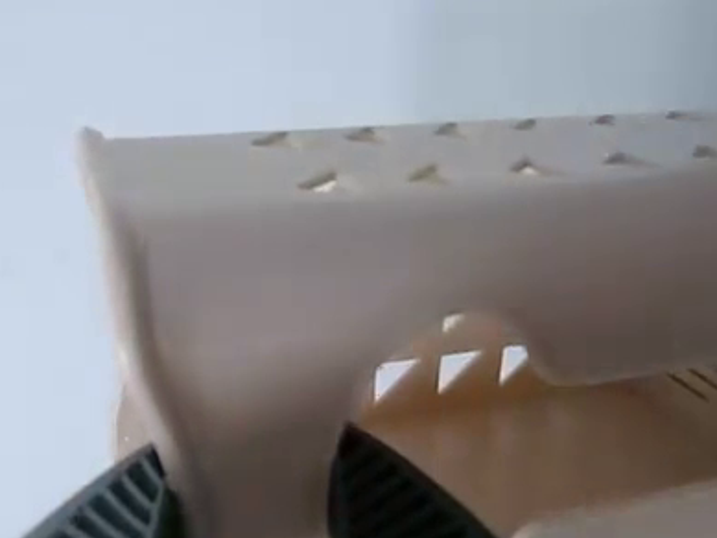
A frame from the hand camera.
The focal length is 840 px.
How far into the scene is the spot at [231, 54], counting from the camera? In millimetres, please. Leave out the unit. 303
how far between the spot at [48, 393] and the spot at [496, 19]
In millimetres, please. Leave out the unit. 230
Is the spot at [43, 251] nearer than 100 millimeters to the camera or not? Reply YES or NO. NO
